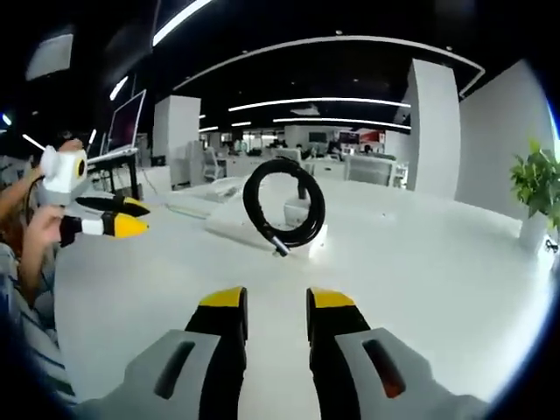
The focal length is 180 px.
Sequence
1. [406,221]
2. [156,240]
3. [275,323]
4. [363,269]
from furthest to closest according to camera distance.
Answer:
[406,221] > [156,240] > [363,269] > [275,323]

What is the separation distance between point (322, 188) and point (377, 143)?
5088 millimetres

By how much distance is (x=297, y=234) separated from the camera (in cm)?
20.3

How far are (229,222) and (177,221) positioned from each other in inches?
5.79

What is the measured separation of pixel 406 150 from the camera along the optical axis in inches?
170.45

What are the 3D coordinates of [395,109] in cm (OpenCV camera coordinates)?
(301.8, -260.4, 360.8)

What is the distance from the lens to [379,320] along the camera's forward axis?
135 mm

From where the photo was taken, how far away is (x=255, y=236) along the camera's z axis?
0.291 metres

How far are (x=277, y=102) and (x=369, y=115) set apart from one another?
8.585ft

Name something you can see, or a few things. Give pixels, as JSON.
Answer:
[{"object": "black cable", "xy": [284, 207]}, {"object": "power strip", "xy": [254, 232]}]

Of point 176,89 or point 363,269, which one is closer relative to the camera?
point 363,269

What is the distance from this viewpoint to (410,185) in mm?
2215

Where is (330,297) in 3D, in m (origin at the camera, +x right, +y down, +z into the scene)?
(0.027, 0.045, 0.087)

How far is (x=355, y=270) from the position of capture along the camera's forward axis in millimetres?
220

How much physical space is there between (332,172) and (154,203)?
2144 mm

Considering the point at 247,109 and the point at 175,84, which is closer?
the point at 175,84

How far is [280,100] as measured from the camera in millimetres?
4387

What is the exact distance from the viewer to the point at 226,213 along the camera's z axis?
35.3 cm
